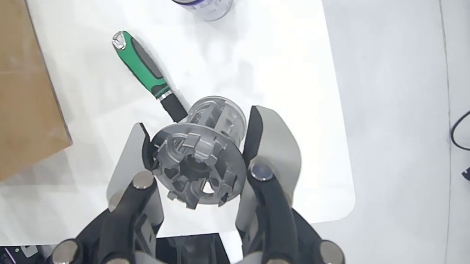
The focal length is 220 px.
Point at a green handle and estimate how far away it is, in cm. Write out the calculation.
Location: (128, 48)
Edge pixels: (116, 34), (164, 93)
Span in pixels = √((164 - 116)² + (93 - 34)²) = 76 px
Physical span ≈ 8.6 cm
Depth = focal length × physical span / span in pixels = 220 × 8.6 / 76 = 24.9 cm
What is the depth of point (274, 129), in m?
0.10
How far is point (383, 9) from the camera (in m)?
0.69
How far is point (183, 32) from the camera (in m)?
0.25
